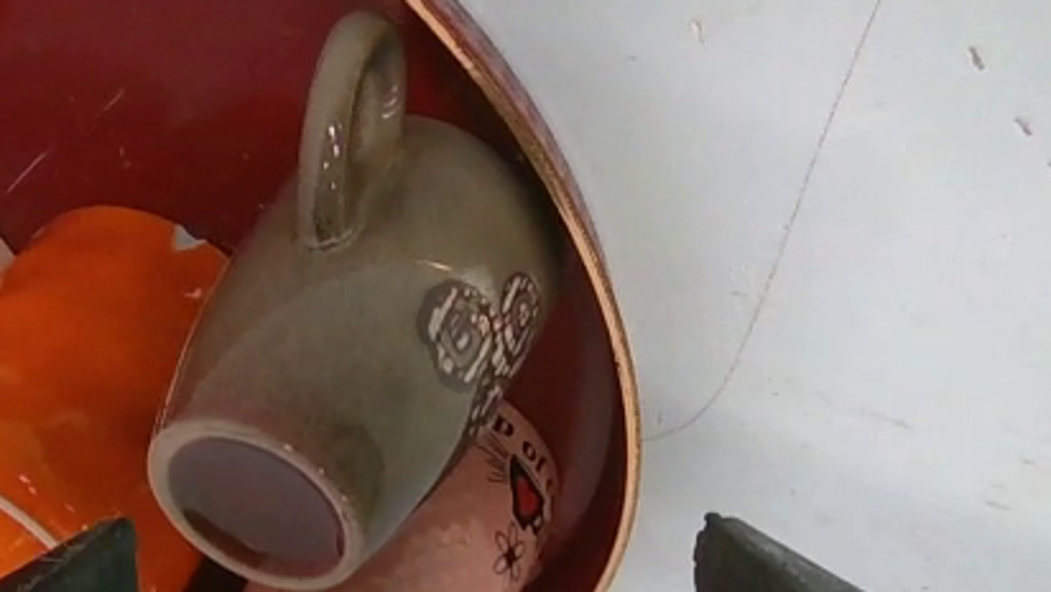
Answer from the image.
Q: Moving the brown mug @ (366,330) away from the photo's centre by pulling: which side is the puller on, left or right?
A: left
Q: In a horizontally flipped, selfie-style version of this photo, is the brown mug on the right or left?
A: right
